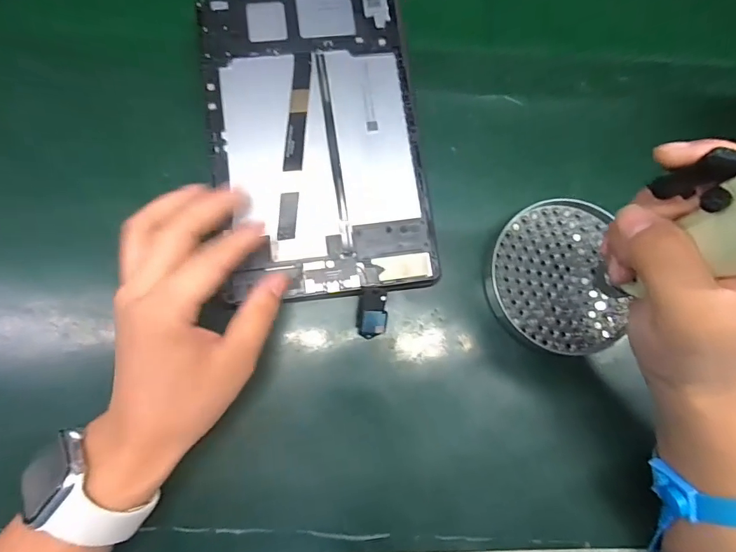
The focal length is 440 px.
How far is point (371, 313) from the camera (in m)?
0.308
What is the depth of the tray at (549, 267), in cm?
33.2
